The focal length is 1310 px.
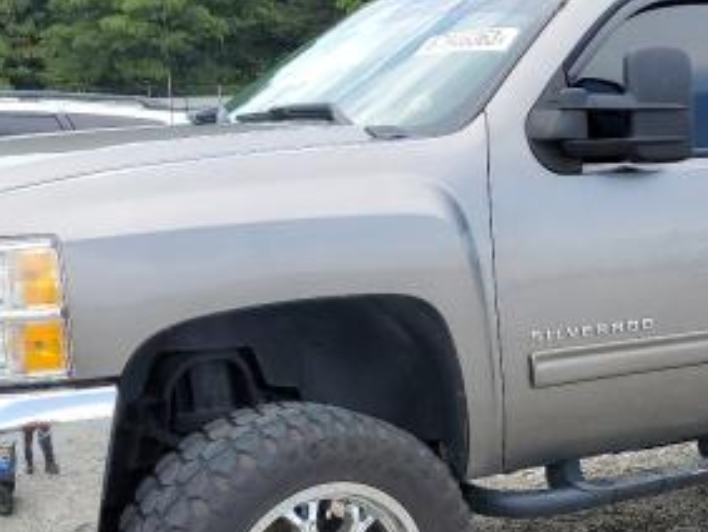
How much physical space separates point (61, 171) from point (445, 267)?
92cm

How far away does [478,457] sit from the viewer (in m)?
3.44

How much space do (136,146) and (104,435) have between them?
729 millimetres

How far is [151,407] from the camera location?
330cm

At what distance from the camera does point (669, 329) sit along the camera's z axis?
11.8ft

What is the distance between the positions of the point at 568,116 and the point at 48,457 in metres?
1.56

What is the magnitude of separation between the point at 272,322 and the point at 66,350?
24.2 inches

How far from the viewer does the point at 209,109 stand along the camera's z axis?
463 centimetres

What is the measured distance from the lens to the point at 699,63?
387 cm

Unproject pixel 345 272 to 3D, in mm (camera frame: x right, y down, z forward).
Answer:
(-19, 16, 3138)

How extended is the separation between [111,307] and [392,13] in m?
1.84

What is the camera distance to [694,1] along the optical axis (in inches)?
155

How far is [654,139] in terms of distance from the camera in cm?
333

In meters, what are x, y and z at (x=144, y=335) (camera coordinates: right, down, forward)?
(-0.45, 0.15, 2.94)

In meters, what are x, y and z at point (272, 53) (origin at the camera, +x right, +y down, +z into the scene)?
(-3.93, -10.49, 67.91)

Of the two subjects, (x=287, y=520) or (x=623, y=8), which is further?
(x=623, y=8)

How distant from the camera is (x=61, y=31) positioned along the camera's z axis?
191 feet

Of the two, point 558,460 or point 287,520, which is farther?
point 558,460

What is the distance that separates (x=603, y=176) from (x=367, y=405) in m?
0.89

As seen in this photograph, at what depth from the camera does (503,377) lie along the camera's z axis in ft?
11.1
